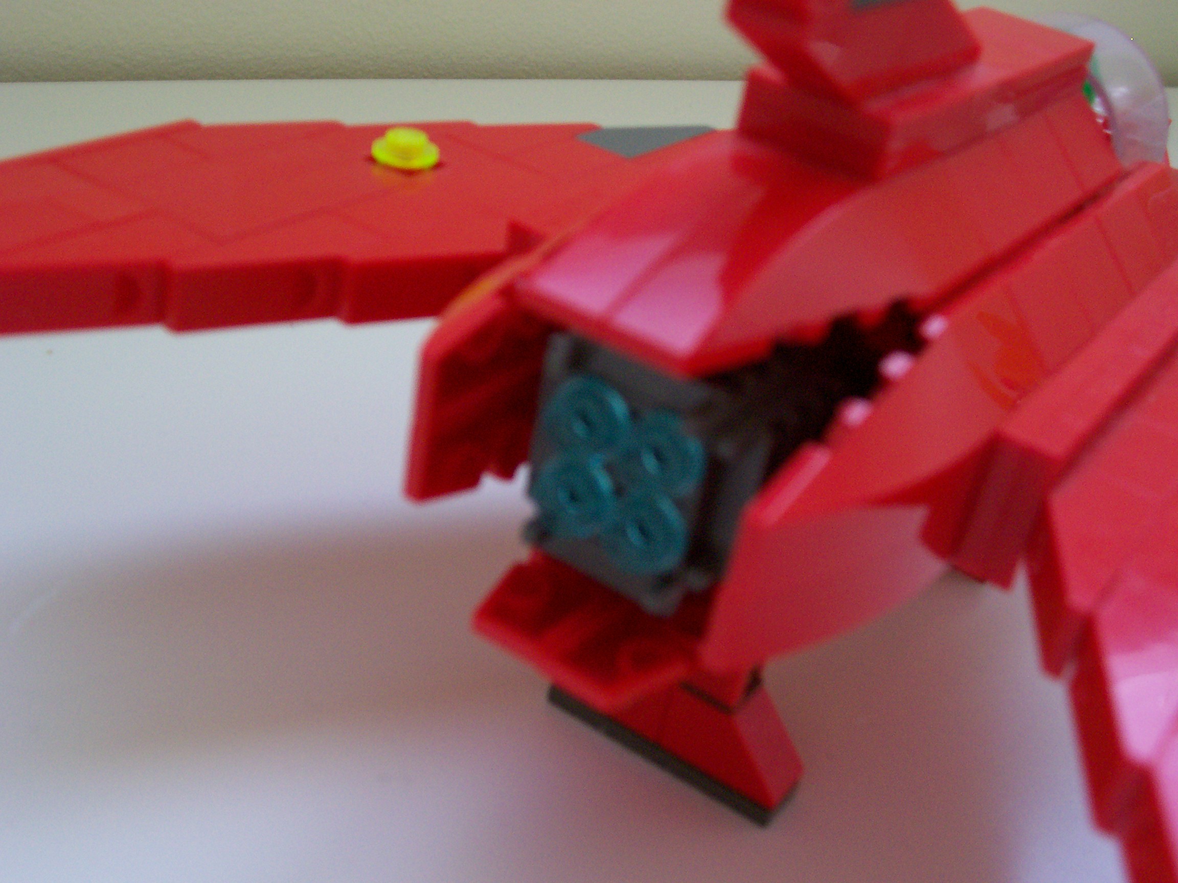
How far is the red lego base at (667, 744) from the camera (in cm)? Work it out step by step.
Endpoints: (550, 686), (773, 815)
Real size ≈ 3.2 cm
Size in the image = √((773 - 550)² + (815 - 686)²) = 258 px
Focal length ≈ 1430 px
Depth = focal length × real size / size in the image = 1430 × 3.2 / 258 = 17.7 cm
